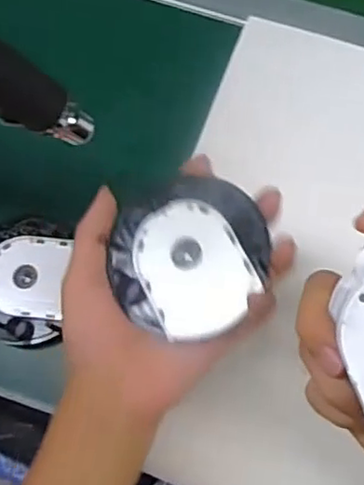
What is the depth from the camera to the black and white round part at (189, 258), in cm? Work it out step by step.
Edges: (186, 175), (186, 343)
Physical size across the line of sight ≈ 9.8 cm
Apparent size = 343 - 175 = 168 px
Focal length ≈ 640 px
Distance = focal length · physical size / apparent size = 640 · 9.8 / 168 = 37.3 cm
